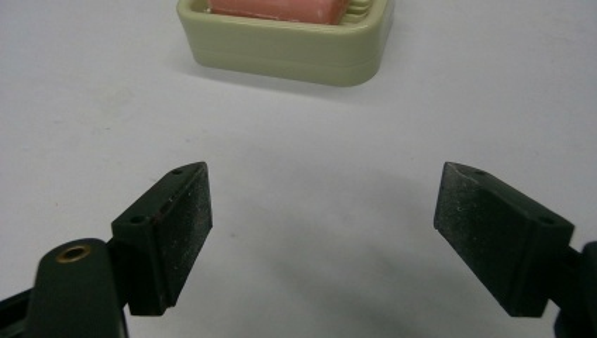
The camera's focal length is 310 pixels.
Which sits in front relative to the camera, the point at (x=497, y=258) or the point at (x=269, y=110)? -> The point at (x=497, y=258).
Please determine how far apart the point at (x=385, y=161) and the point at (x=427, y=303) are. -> Approximately 6.3 centimetres.
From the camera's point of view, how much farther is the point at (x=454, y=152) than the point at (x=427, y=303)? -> Approximately 3.2 centimetres.
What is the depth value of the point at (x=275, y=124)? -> Approximately 16.4 centimetres.
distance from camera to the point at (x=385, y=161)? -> Approximately 14.5 centimetres.
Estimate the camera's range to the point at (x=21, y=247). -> Approximately 14.2 centimetres.
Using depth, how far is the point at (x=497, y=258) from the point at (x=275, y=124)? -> Approximately 11.8 centimetres.
